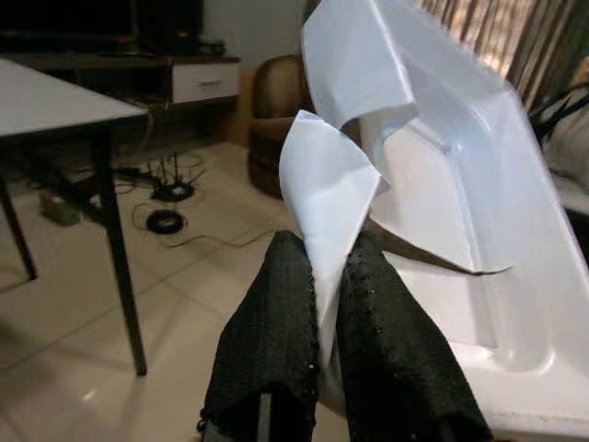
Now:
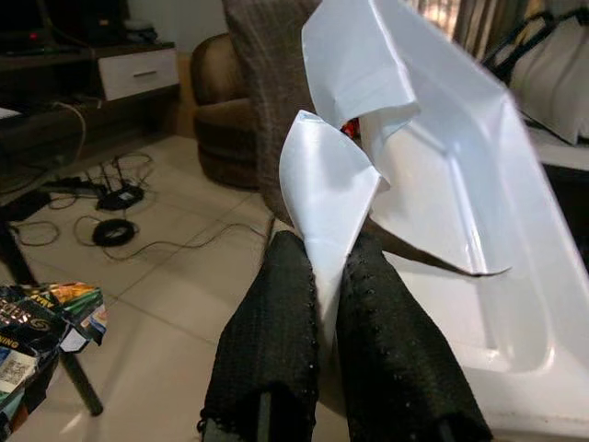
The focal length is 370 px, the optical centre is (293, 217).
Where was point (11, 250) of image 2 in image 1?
[110, 218]
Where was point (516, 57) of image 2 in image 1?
[559, 118]
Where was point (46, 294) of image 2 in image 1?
moved
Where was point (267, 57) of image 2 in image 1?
hidden
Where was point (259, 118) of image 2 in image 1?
hidden
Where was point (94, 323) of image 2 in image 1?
moved
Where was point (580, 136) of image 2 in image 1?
out of view
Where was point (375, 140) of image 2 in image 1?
moved
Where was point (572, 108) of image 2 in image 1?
out of view
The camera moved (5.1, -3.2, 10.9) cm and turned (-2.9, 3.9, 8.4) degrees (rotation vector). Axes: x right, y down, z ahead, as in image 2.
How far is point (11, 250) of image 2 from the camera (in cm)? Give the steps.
Same point in image 1: (110, 218)
Lens distortion: small
With the camera's turn undone = (110, 218) rotated by (2.9, -3.9, -8.4) degrees = (79, 229)
Disparity in x = 79 - 11 = 68 px
Pixels from centre = 79 - 293 = -214 px
Depth = (focal length * move right - pixels from centre * move ahead) / disparity = (370 * 5.1 - (-214) * 10.9) / 68 = (1887 - (-2332.6)) / 68 = 4219.6 / 68 = 62.1 cm
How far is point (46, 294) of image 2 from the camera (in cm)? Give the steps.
Same point in image 1: it moved, so can't triangulate
Depth by eye ≈ 23.2 cm
